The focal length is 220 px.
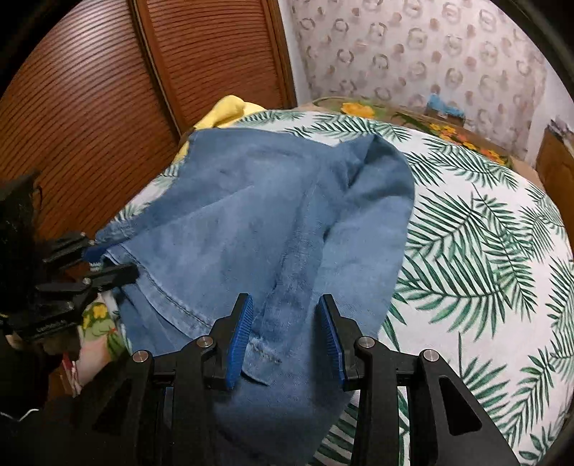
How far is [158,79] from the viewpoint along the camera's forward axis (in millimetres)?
557

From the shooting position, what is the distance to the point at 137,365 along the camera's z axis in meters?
0.062

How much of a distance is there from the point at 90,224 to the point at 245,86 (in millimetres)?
932

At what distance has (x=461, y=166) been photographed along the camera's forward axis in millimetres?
266

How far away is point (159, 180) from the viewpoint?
37.7cm

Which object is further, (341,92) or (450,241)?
(341,92)

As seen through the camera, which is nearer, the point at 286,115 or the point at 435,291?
the point at 435,291

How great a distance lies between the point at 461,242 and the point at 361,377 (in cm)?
21.4

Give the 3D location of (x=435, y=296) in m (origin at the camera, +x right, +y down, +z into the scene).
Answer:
(0.135, 0.046, 0.164)

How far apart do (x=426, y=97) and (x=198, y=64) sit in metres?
1.764

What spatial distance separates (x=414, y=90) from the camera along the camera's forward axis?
132.5cm

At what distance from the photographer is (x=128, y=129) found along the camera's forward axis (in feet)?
1.920

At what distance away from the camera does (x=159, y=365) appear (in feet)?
0.223

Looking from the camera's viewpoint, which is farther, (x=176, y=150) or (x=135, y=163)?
(x=176, y=150)

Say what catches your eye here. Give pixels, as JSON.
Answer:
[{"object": "pants", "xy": [272, 214]}, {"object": "wooden slatted wardrobe", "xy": [89, 89]}, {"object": "bed", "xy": [484, 251]}]

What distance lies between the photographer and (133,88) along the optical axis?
20.41 inches

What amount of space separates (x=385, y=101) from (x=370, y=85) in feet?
0.649

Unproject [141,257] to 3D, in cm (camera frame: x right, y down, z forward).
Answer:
(-14.0, 1.2, 18.9)
